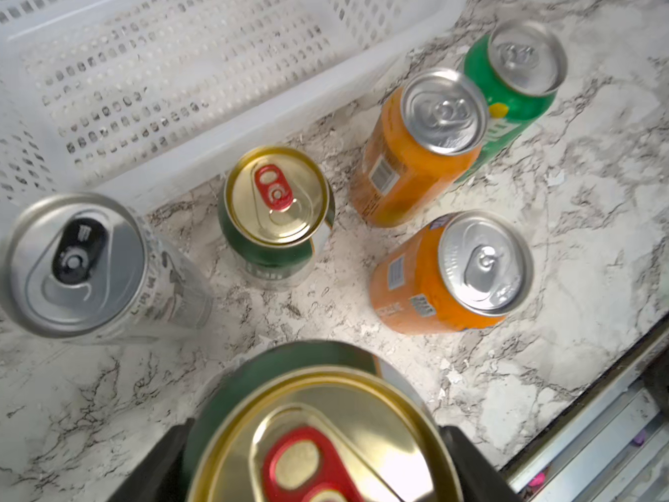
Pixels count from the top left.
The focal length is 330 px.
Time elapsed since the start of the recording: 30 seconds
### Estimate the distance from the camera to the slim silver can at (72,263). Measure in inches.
4.8

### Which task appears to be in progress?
Picking up and sorting beverage cans

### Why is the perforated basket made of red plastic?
The perforated basket is white, not red.

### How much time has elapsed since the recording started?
30 seconds

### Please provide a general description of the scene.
Several beverage cans stand on a white surface with grey marble veining, beside a white perforated plastic basket. A can with a gold top and a red tab is held close to the camera at the bottom of the view. Part of a metallic structure is visible at the lower right.

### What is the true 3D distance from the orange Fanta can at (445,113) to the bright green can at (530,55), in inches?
3.0

